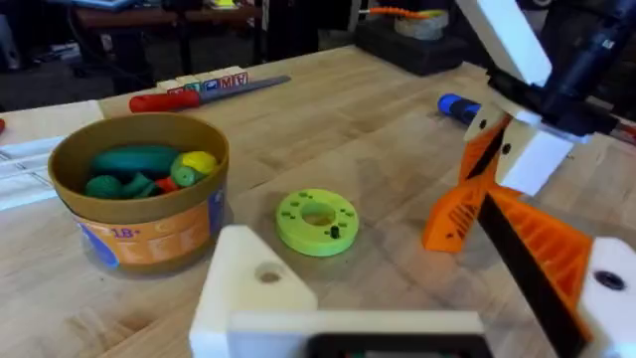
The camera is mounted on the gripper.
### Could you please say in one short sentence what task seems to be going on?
A robot gripper with orange fingers seems to be getting ready to pick something up from a wooden table.

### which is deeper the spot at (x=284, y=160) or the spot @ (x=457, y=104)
spot @ (x=457, y=104)

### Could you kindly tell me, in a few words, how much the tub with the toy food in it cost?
Sorry, the photo can't show that.

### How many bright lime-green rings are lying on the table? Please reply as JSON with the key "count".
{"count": 1}

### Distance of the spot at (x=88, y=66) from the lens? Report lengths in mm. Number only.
2609

